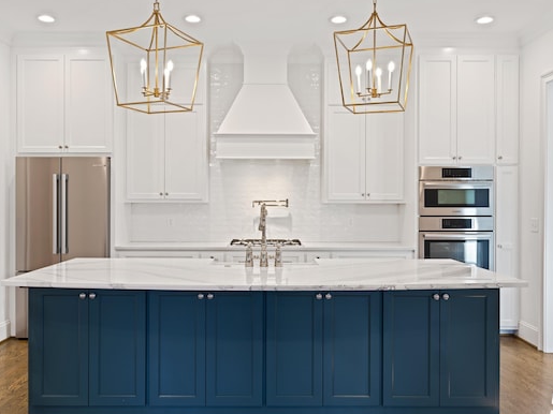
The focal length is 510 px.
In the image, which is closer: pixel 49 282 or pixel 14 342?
pixel 49 282

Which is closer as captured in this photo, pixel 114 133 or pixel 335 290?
pixel 335 290

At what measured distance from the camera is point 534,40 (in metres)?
4.92

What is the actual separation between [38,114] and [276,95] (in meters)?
2.40

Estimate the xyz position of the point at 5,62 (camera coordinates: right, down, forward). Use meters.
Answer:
(-2.66, -1.42, 4.99)

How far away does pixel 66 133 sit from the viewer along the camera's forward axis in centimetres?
509

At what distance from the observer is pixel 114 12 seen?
451cm

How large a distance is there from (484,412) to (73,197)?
12.9 ft

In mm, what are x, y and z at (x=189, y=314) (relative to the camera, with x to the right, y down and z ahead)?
(-517, 641, 3045)

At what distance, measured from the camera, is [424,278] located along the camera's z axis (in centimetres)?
304

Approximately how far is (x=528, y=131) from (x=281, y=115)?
7.89 feet

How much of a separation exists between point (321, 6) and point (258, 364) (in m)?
3.03

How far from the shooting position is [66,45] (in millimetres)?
5106

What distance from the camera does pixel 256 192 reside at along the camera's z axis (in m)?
5.77

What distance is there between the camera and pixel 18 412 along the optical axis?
3277mm

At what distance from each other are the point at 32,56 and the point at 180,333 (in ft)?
11.7

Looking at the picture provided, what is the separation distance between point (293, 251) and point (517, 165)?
7.81ft

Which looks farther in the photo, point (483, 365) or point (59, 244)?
point (59, 244)

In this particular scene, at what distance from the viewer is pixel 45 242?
496cm

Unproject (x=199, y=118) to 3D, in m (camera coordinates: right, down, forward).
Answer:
(-0.82, -0.94, 5.42)

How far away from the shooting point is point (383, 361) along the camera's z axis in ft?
10.0
